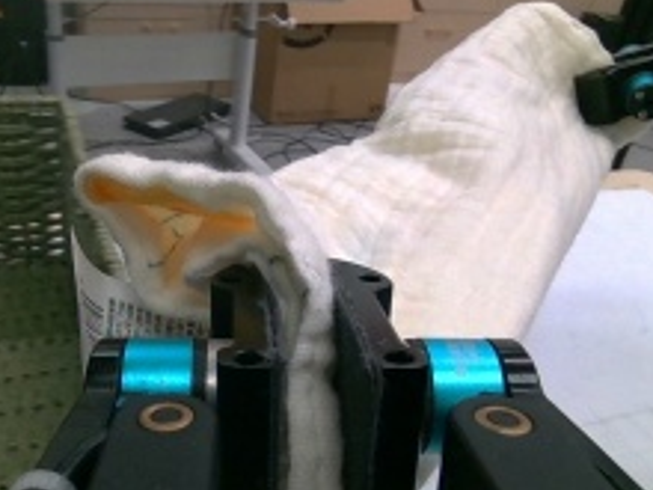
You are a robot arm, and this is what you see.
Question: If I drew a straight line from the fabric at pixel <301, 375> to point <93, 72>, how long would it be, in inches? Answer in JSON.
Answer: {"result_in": 77.7}

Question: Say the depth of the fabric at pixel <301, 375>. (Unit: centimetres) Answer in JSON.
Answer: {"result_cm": 9.2}

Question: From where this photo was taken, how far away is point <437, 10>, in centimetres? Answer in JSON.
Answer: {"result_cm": 305.8}

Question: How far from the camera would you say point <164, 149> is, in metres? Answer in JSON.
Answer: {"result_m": 2.220}

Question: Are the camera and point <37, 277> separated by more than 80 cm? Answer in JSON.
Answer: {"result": false}

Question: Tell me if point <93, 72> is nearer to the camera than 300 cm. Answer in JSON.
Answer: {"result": true}

